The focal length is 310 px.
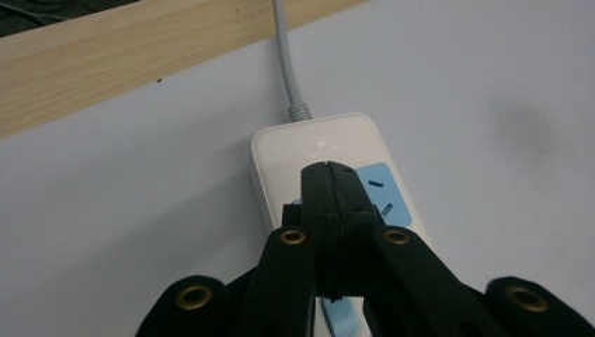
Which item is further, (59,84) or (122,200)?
(59,84)

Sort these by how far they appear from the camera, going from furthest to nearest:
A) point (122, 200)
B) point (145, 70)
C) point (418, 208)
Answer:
point (145, 70)
point (418, 208)
point (122, 200)

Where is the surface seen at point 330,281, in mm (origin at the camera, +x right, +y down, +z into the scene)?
(9, 30, 82)

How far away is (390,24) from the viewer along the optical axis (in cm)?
24.7

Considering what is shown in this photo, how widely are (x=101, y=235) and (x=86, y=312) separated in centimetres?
3.4

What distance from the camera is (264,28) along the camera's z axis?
0.814ft

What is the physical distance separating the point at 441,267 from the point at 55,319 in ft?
0.52

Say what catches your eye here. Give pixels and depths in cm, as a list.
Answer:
- strip (319, 150): 15.4 cm

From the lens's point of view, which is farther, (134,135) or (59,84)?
(59,84)

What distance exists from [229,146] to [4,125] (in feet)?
0.45

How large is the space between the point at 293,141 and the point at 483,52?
20.4 centimetres

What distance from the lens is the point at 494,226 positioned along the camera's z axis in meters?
0.19

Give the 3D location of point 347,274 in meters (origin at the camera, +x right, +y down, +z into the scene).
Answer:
(0.013, 0.028, 0.081)

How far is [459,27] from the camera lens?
10.28 inches

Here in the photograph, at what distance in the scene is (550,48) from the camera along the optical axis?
0.27 meters

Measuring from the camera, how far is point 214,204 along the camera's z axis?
0.537ft

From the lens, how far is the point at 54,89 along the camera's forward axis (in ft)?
0.64

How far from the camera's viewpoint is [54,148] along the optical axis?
16.1cm
